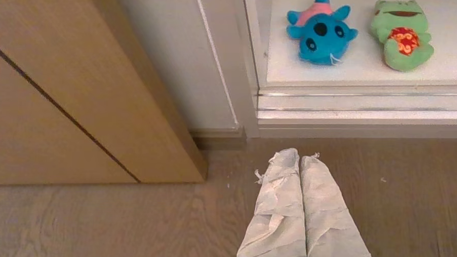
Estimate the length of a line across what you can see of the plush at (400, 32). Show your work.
Physical size ≈ 11.7 cm
Endpoints: (380, 42), (426, 20)
Size in pixels = sqrt((426 - 380)^2 + (42 - 20)^2) = 51 px
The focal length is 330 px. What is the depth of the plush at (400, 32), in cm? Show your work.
Depth = focal length * physical size / size in pixels = 330 * 11.7 / 51 = 75.7 cm
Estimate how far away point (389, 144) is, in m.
0.83
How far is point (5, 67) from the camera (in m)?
0.45
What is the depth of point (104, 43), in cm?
40.4
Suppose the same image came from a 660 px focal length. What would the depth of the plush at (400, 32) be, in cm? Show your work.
Depth = focal length * physical size / size in pixels = 660 * 11.7 / 51 = 151.4 cm
